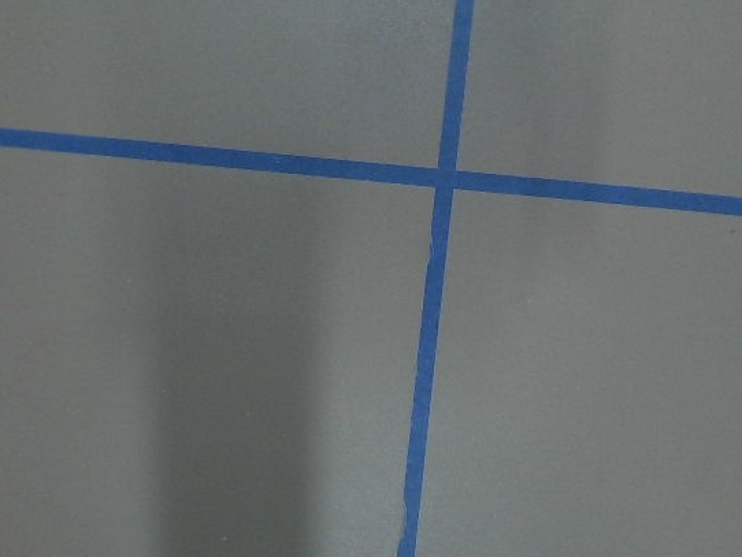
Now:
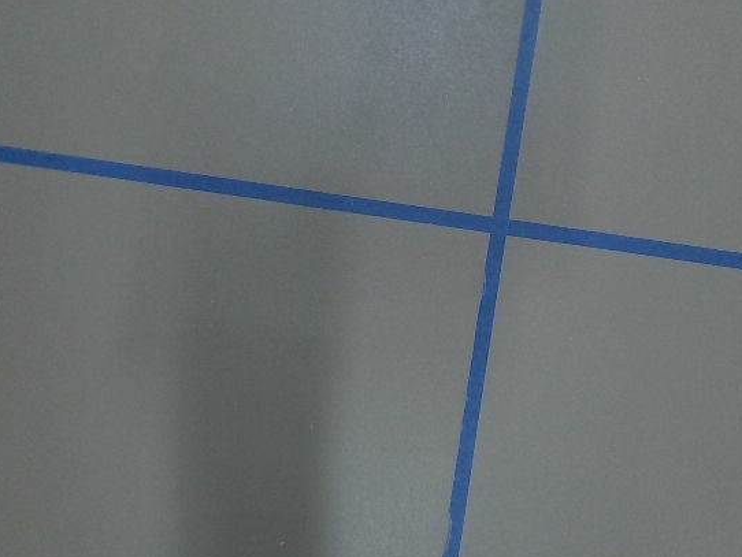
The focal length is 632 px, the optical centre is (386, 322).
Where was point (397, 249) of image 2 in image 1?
[332, 211]
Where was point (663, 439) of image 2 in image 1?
[636, 408]
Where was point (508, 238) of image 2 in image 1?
[456, 192]
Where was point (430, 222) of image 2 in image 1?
[367, 178]
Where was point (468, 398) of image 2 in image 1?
[419, 373]
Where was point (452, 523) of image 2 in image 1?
[408, 508]
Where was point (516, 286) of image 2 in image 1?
[467, 246]
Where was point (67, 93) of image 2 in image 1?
out of view
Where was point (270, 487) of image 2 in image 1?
[207, 479]
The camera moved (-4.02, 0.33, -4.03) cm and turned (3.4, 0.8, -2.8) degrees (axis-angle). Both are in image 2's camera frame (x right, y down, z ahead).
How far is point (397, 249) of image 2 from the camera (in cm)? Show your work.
Same point in image 1: (332, 211)
Lens distortion: small
With the camera's turn undone = (332, 211) rotated by (-3.4, -0.8, 2.8) degrees = (328, 246)
Disparity in x = 328 − 397 = -69 px
Pixels from centre = 328 − 386 = -58 px
Depth = (focal length × move right − pixels from centre × move ahead) ÷ disparity = (632 × (-4.02) − (-58) × (-4.03)) ÷ (-69) = (-2540.64 − 233.74) ÷ (-69) = -2774.38 ÷ (-69) = 40.2 cm
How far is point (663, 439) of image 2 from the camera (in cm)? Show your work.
Same point in image 1: (636, 408)
Lens distortion: small
With the camera's turn undone = (636, 408) rotated by (-3.4, -0.8, 2.8) degrees = (623, 458)
Disparity in x = 623 − 663 = -40 px
Pixels from centre = 623 − 386 = 237 px
Depth = (focal length × move right − pixels from centre × move ahead) ÷ disparity = (632 × (-4.02) − 237 × (-4.03)) ÷ (-40) = (-2540.64 − (-955.11)) ÷ (-40) = -1585.53 ÷ (-40) = 39.6 cm
